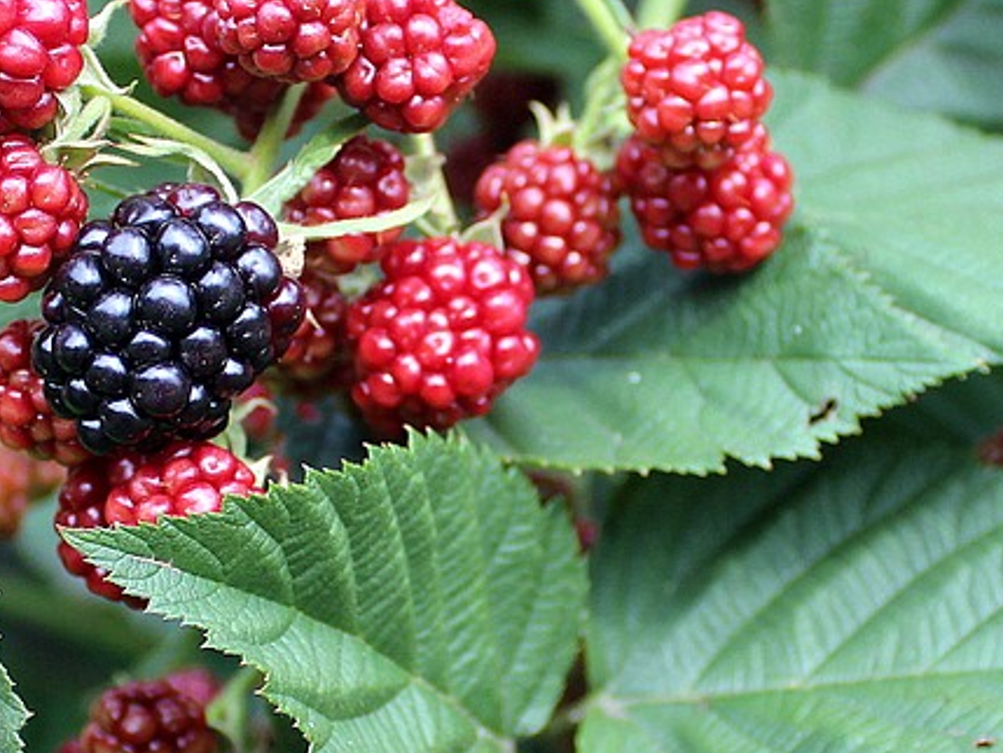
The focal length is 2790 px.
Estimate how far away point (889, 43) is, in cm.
29.7
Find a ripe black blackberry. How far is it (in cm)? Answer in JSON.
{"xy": [162, 319], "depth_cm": 20.2}
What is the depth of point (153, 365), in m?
0.203
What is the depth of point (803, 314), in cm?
23.5
